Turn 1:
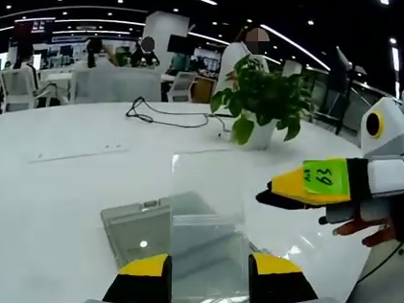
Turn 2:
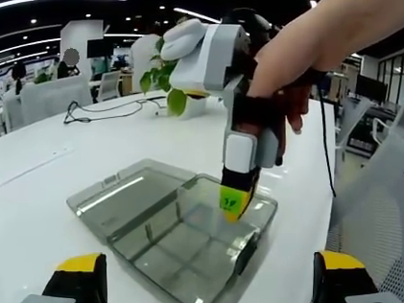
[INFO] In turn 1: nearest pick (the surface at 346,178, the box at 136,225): The surface at 346,178
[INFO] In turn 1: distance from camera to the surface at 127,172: 16.5 inches
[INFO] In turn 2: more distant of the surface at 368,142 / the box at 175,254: The surface at 368,142
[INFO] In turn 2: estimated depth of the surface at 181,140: 20.3 inches
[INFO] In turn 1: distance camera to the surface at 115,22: 186.7 inches
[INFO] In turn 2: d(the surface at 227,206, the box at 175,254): 3.4 inches
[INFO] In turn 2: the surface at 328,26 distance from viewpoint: 4.1 inches
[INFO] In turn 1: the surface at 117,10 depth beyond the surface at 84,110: 143.7 inches
